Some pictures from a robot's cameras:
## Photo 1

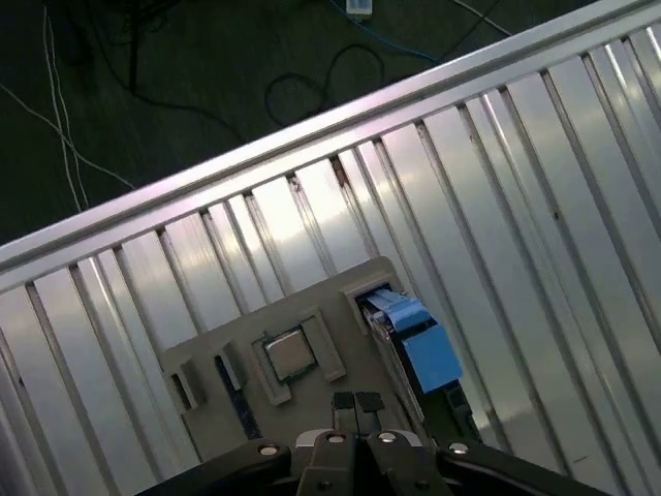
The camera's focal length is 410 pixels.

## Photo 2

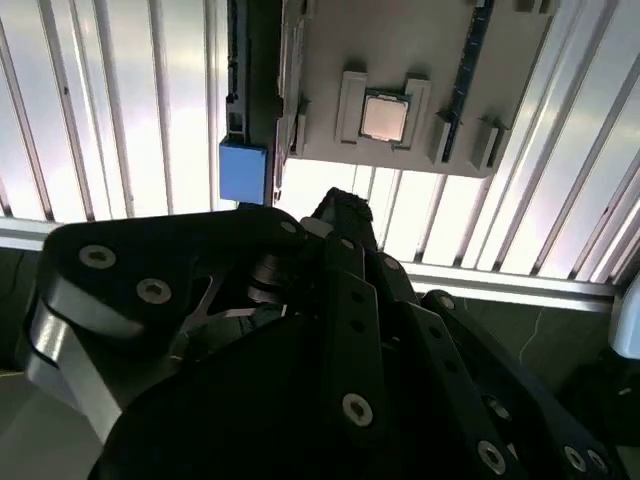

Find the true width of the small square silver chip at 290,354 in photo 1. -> 3.3 centimetres
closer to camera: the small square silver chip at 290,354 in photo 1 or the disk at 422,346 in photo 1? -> the disk
